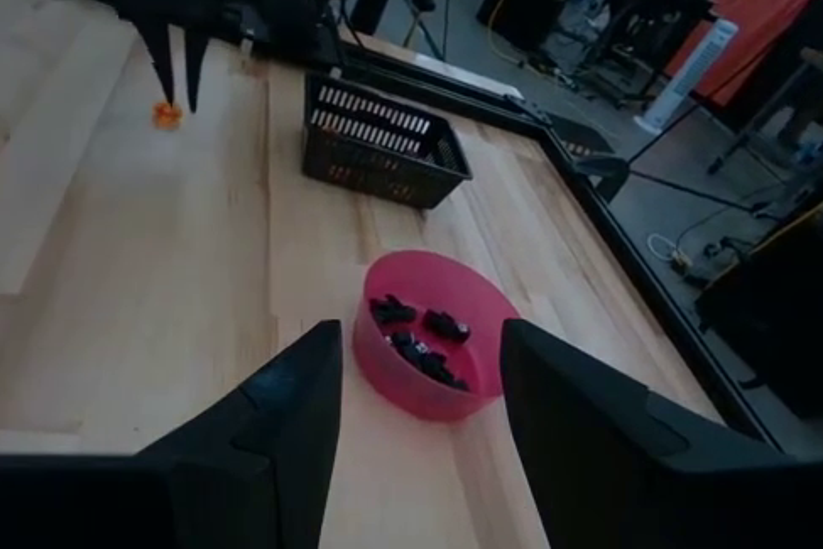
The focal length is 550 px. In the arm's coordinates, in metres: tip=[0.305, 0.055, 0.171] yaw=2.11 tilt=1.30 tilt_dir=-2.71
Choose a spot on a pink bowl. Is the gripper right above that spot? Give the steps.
Pink bowl: at (426, 279)
Where the gripper would land: below the image
Gap right in the image ≈ 0.095 m
Gap up in the image ≈ 0.227 m
Image right, in the arm's axes = (cos(yaw), sin(yaw)) = (cos(2.11), sin(2.11)) = (-0.513, 0.858)
Image up, in the arm's axes = (-sin(yaw), cos(yaw)) = (-0.858, -0.513)
Move = gap right × image right + gap up × image up = 0.095 × (-0.513, 0.858) + 0.227 × (-0.858, -0.513) = (-0.244, -0.035) m
Goal = tip + move = (0.305, 0.055) + (-0.244, -0.035) = (0.061, 0.020) m
Distance to move = √((-0.244)² + (-0.035)²) = 0.246 m
Lined up (within 0.02 m)? 0.246 ≥ 0.02, so no
